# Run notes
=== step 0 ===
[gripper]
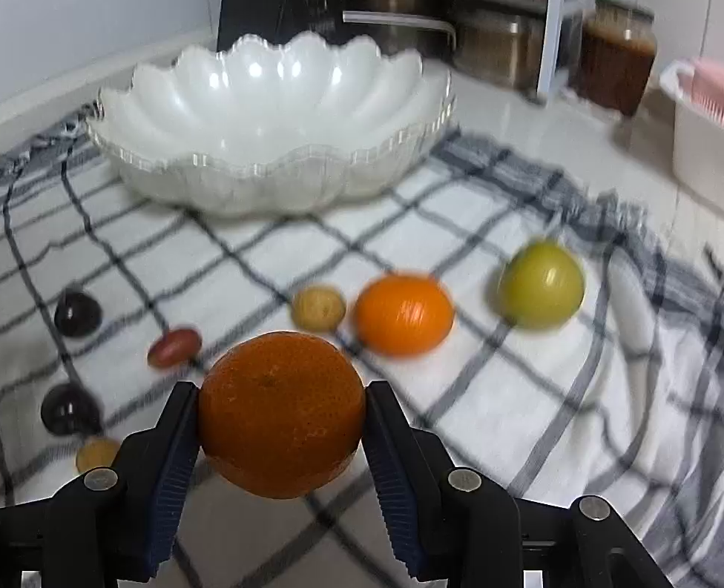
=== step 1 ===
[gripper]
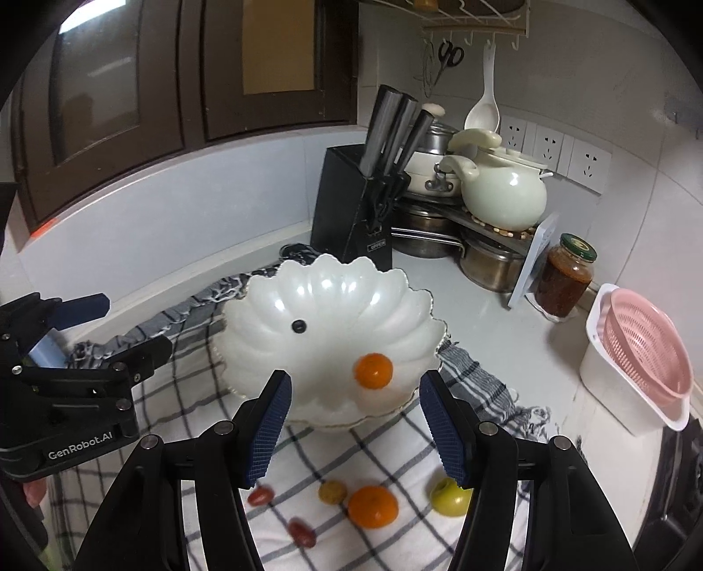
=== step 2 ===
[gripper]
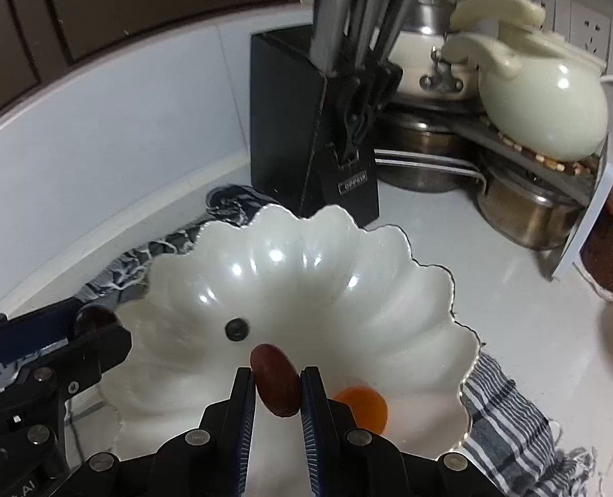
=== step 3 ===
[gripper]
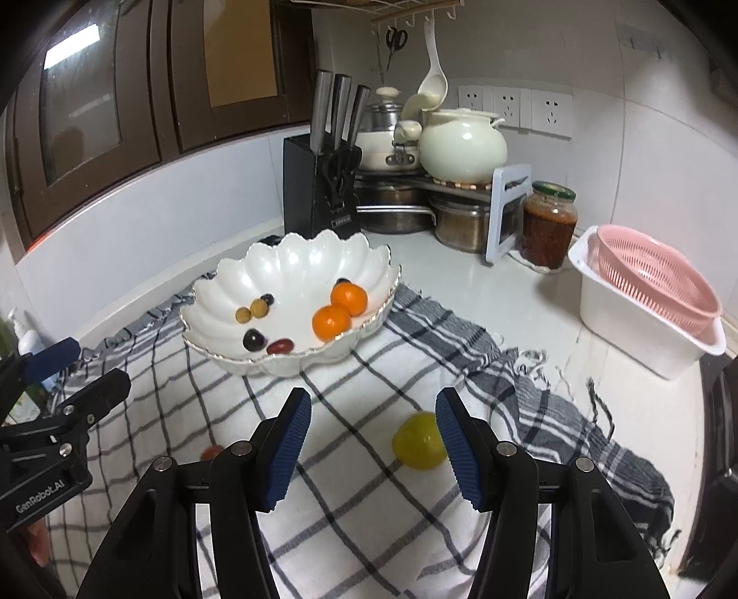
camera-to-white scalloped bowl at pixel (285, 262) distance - 434 mm.
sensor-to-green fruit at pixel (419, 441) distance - 191 mm.
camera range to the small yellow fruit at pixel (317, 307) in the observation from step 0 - 222 mm.
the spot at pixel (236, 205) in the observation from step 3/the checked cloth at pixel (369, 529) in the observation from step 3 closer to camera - The checked cloth at pixel (369, 529) in the observation from step 3.
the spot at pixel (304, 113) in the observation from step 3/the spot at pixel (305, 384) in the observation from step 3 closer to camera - The spot at pixel (305, 384) in the observation from step 3.
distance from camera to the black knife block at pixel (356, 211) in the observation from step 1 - 392 mm.
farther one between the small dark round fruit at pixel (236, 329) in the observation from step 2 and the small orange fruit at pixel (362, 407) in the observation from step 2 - The small dark round fruit.
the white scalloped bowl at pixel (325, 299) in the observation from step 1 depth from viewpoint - 419 mm.
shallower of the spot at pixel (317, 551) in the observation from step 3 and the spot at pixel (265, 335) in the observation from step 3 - The spot at pixel (317, 551) in the observation from step 3.
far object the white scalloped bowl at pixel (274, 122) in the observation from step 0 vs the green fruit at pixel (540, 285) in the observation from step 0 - The white scalloped bowl.
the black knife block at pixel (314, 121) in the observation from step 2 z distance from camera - 258 mm.
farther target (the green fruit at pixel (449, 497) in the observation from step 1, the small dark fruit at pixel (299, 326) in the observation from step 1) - The small dark fruit.
